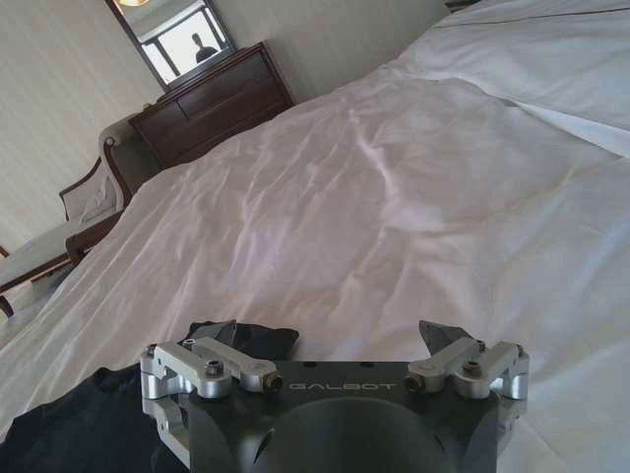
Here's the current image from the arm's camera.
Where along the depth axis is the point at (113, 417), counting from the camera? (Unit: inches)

About 16.6 in from the camera.

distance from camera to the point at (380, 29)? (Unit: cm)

Approximately 301.0 cm.

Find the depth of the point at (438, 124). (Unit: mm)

Close to 651 mm.

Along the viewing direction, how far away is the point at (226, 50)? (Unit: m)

About 2.980 m.

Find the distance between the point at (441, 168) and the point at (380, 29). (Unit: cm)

Straight line: 295.9 cm.

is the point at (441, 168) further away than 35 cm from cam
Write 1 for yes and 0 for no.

1

